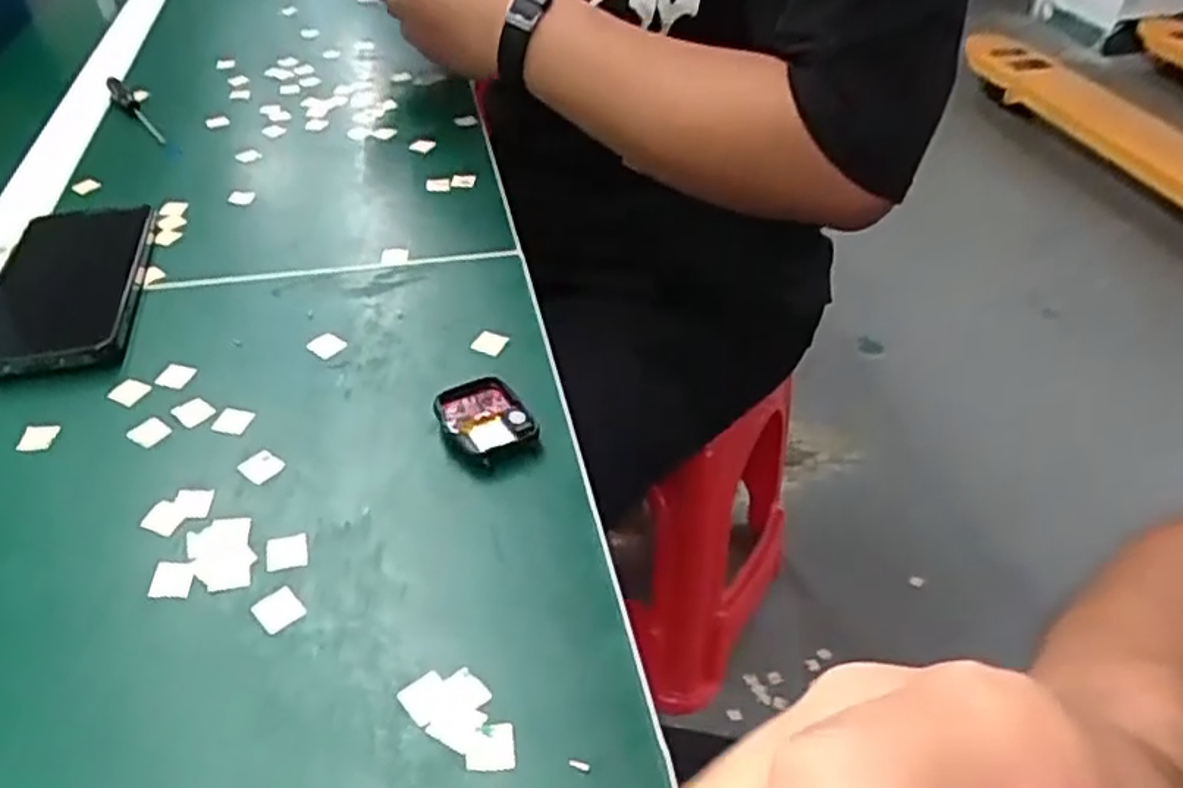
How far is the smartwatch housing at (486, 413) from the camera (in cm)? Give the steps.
Edges: (442, 434), (524, 405)
Real span ~ 3.9 cm
Span in pixels = sqrt((524 - 442)**2 + (434 - 405)**2) = 87 px
Focal length ~ 870 px
Distance from the camera = focal length * real span / span in pixels = 870 * 3.9 / 87 = 39.0 cm
